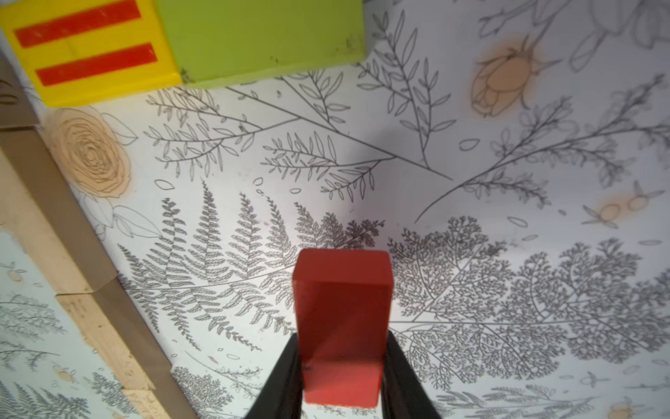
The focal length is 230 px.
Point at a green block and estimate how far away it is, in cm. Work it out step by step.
Position in the image: (236, 41)
Opposite edges: (170, 43), (364, 43)
Apparent size = 364 - 170 = 194 px
True size ≈ 6.2 cm
Depth = focal length · true size / apparent size = 230 · 6.2 / 194 = 7.4 cm
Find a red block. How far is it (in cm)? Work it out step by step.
Position in the image: (343, 281)
Opposite edges: (297, 326), (387, 329)
Apparent size = √((387 - 297)² + (329 - 326)²) = 90 px
True size ≈ 2.9 cm
Depth = focal length · true size / apparent size = 230 · 2.9 / 90 = 7.4 cm
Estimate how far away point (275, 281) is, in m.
0.129
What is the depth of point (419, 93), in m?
0.087
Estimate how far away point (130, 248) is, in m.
0.130
